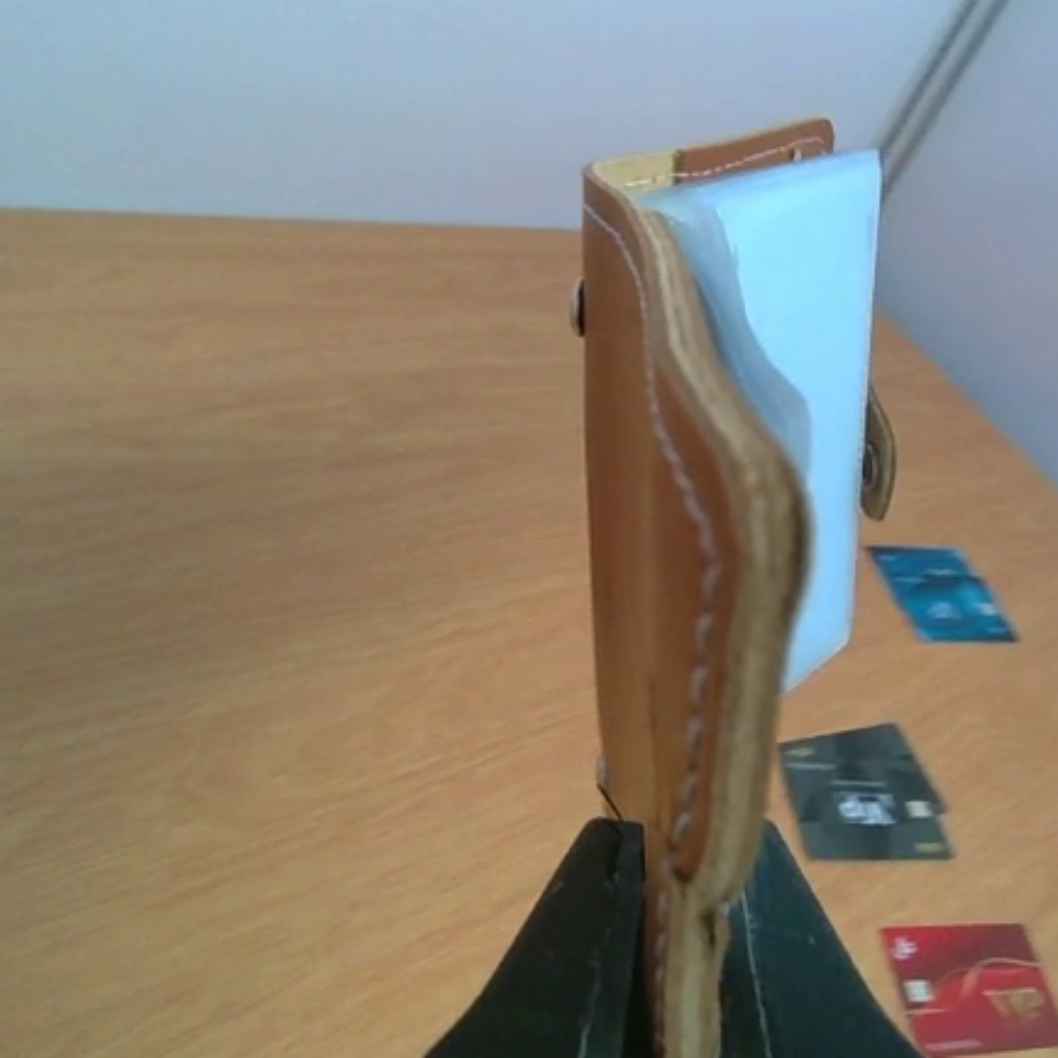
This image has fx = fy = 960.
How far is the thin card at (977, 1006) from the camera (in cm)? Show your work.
True size ≈ 5.2 cm
Edges: (969, 927), (982, 1050)
Size in pixels = √((982 − 969)² + (1050 − 927)²) = 124 px
Depth = focal length × true size ÷ size in pixels = 960 × 5.2 ÷ 124 = 40.3 cm
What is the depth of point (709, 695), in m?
0.07
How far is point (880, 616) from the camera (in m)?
0.57
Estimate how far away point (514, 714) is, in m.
0.41
